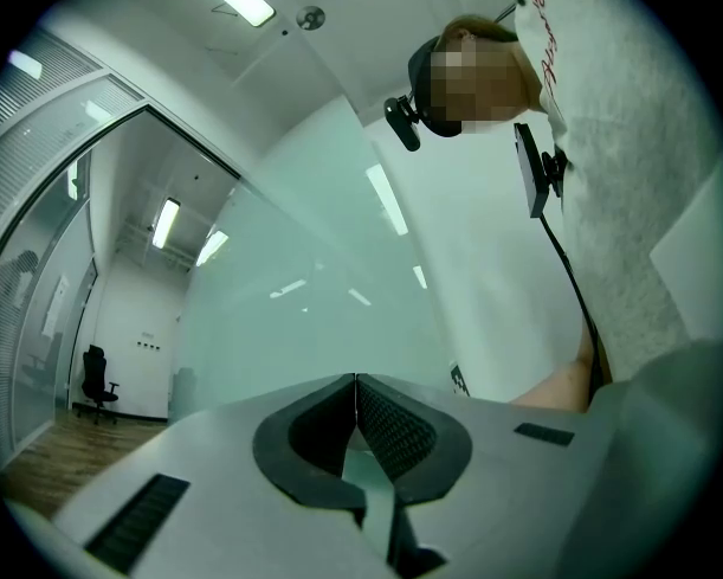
Input: Who's farther from the camera here, pixel (490, 346) or pixel (420, 190)?
Output: I'd go with pixel (420, 190).
Input: How far are pixel (496, 270) and pixel (420, 190) from each other? Round it.
Output: Just about 39 cm.
Input: Which one is less deep in the scene, pixel (496, 270) or pixel (453, 211)?
Output: Closer: pixel (496, 270)
Input: Let me check the distance from pixel (483, 307) to pixel (472, 243). Round it.
Output: My estimate is 18 cm.
Input: If I'm looking through this camera, how far away is pixel (472, 243)? Round it.
Output: Around 44 cm.
Input: Find the distance between pixel (476, 258) and pixel (490, 346). Round it.
Output: 22 cm
Input: Where along the depth axis is pixel (476, 258), counting from the camera? Round it.
Output: Estimated at 43 cm.
Input: Give me the range from the camera to pixel (483, 307). Round it.
Output: The camera is 38 cm from pixel (483, 307).
